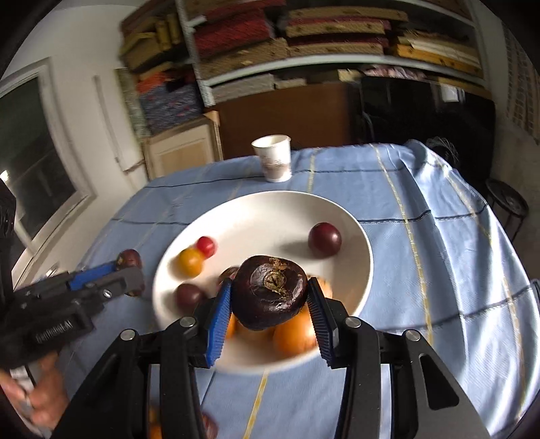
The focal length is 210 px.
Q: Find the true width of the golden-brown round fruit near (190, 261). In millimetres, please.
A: Around 35 mm
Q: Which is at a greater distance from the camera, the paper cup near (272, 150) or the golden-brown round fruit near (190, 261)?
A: The paper cup
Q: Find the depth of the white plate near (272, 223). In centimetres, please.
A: Around 30.6 cm
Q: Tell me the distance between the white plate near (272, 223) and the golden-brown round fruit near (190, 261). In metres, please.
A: Around 0.131 m
